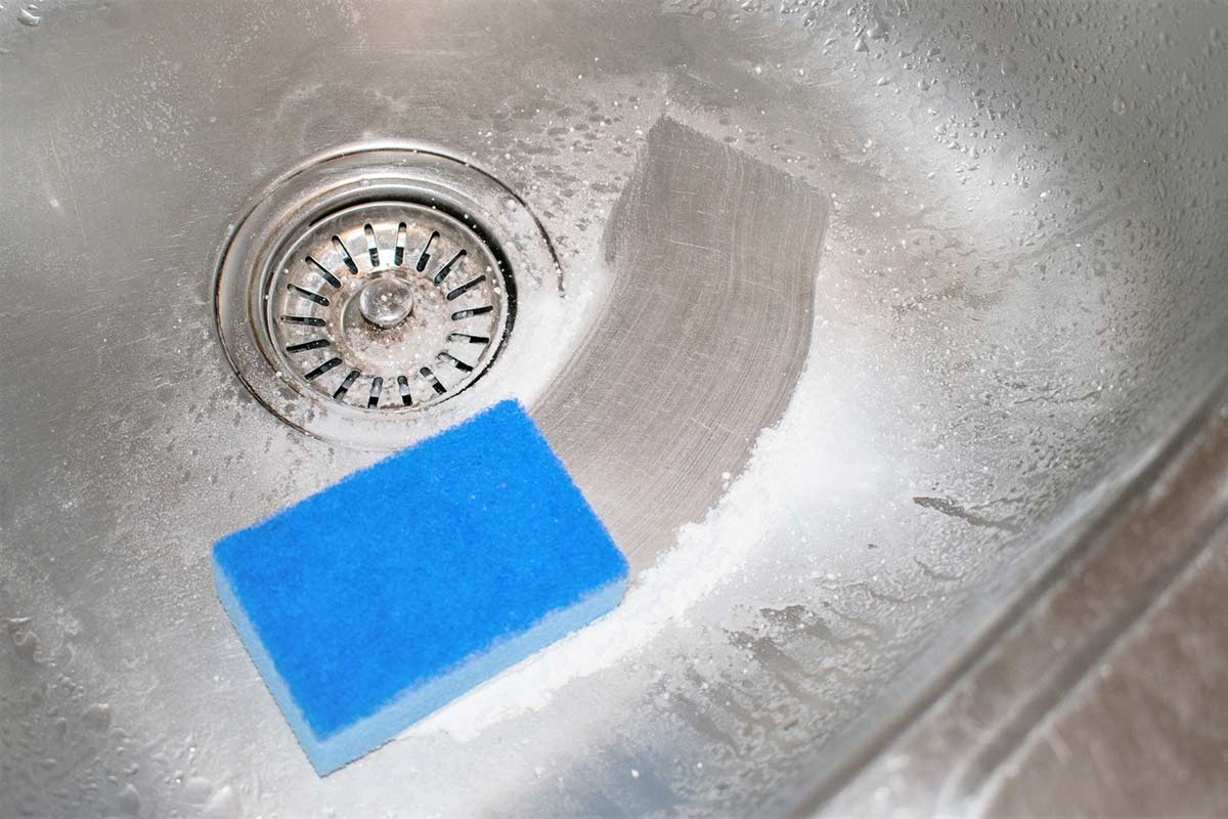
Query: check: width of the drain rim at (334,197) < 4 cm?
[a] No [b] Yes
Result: a
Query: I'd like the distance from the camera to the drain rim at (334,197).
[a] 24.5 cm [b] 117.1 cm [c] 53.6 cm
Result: c
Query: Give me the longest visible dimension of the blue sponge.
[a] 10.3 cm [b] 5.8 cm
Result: a
